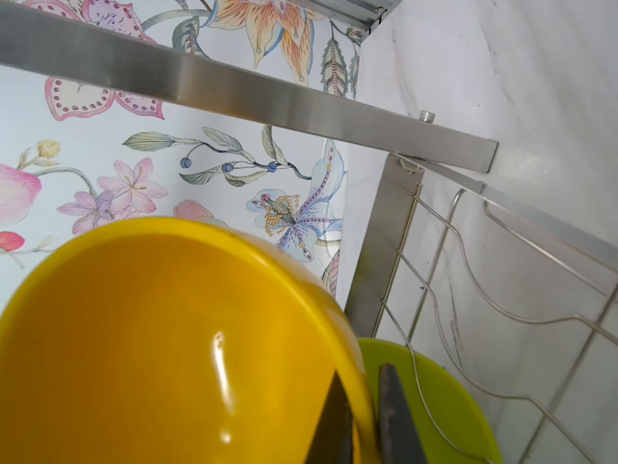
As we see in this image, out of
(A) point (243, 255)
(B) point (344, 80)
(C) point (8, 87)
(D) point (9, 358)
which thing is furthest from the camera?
(B) point (344, 80)

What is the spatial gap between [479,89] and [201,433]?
0.239 m

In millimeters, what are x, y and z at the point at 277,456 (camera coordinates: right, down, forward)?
(-9, 74, 127)

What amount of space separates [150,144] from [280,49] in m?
0.200

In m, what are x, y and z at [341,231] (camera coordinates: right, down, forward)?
(0.050, -0.002, 0.471)

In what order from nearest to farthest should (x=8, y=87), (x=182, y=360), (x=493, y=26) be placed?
(x=182, y=360)
(x=493, y=26)
(x=8, y=87)

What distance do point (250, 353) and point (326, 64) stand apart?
0.429 m

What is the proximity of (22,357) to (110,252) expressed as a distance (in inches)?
1.49

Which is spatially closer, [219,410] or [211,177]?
[219,410]

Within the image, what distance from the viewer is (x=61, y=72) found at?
127 mm

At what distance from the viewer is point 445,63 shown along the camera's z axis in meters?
0.246

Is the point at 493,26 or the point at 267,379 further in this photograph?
the point at 493,26

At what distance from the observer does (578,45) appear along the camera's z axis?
0.470 ft

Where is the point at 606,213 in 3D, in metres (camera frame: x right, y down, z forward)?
(0.136, -0.008, 0.130)

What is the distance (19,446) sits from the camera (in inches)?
4.47

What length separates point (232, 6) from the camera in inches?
16.40

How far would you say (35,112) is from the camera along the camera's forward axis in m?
0.380

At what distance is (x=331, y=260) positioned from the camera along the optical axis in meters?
0.479

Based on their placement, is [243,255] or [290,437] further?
[290,437]

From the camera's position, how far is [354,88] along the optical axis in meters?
0.467

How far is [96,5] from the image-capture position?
0.382 meters

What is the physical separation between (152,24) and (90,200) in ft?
0.663

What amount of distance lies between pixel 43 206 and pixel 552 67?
1.559 feet
